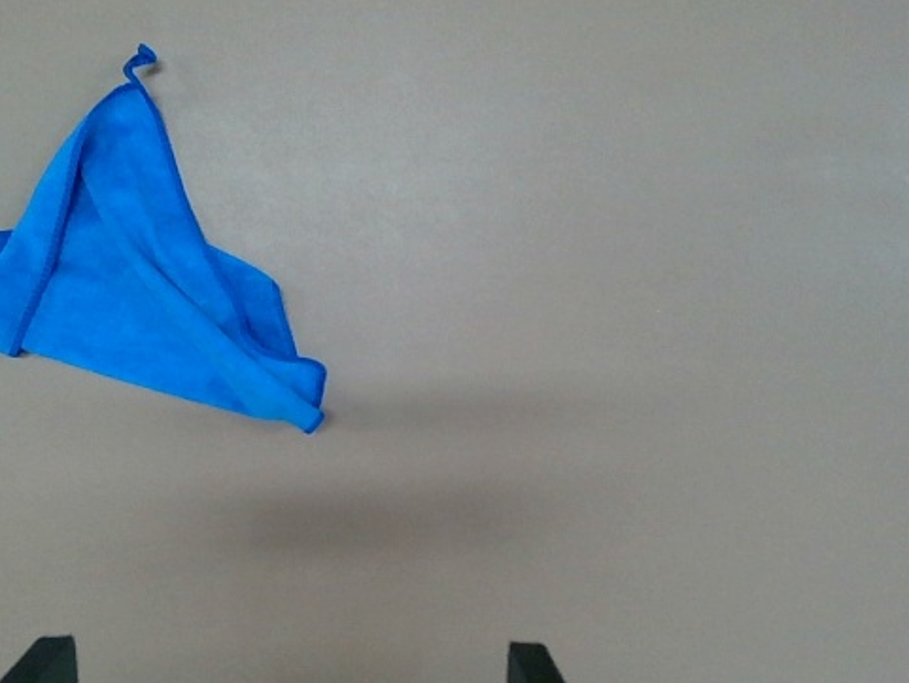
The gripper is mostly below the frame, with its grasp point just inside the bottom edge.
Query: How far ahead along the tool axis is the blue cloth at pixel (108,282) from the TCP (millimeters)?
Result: 387 millimeters
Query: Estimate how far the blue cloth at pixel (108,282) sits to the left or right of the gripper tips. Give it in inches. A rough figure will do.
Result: left: 6 inches
